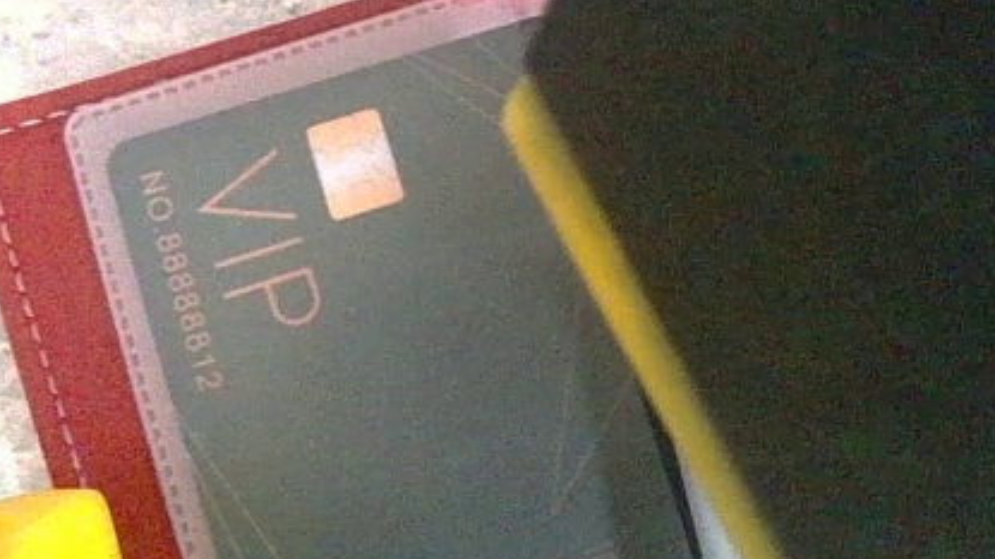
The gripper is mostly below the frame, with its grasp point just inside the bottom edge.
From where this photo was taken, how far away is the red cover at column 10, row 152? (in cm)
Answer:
Roughly 10.6 cm
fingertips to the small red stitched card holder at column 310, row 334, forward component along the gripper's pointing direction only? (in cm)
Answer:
Roughly 1.8 cm
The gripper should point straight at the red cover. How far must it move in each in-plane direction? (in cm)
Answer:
5.8 cm left and 3.0 cm up
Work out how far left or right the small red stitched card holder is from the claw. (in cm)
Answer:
2.4 cm left
